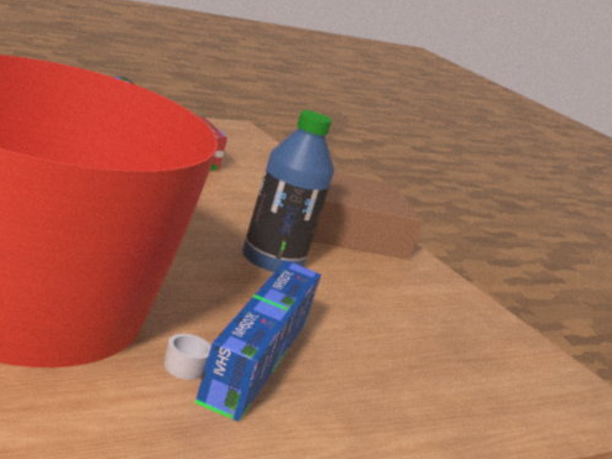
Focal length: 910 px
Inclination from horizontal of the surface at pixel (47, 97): 84°
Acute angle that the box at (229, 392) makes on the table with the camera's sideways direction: 74°
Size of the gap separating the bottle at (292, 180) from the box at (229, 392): 8.1 cm
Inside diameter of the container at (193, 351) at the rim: 2.6 cm
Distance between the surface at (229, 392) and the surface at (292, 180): 26.8 cm
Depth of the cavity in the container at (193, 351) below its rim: 1.5 cm
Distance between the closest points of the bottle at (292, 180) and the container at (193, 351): 19.9 cm
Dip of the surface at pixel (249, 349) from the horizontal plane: 1°
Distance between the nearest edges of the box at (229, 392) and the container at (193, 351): 0.7 cm
